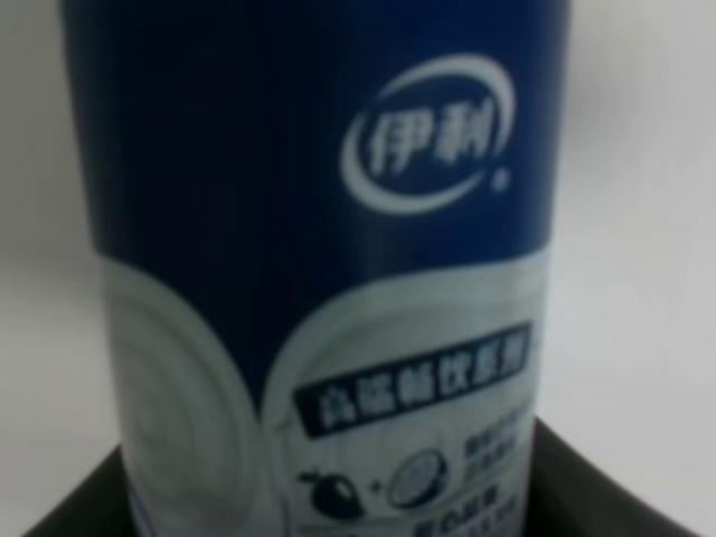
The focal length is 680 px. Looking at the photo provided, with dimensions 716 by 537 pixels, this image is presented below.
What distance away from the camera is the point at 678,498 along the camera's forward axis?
0.179 meters

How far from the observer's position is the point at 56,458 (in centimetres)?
16.0

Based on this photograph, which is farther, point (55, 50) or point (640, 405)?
point (640, 405)

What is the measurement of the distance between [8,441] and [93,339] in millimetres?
32

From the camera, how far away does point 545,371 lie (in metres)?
0.164

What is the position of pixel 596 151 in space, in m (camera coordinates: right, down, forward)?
(0.050, -0.028, 0.148)

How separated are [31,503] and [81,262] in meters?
0.062

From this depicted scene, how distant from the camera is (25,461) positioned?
6.27 inches

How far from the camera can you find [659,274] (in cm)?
15.9

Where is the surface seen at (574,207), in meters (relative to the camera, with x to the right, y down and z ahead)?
(0.046, -0.017, 0.151)

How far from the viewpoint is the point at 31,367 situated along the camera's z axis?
15.2 cm

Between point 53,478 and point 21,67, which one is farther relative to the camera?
point 53,478

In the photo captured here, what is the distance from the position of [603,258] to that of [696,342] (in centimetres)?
3.3

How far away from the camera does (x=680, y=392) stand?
0.555 ft

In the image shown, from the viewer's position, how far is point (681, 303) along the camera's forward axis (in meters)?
0.162

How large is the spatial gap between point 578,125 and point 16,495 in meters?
0.152

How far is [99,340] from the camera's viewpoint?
0.152 meters

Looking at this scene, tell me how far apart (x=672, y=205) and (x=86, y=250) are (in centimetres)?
12.8

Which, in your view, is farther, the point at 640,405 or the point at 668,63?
the point at 640,405

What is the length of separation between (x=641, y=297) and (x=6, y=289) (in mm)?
141

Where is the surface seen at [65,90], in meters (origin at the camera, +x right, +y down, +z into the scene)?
(-0.058, -0.038, 0.135)
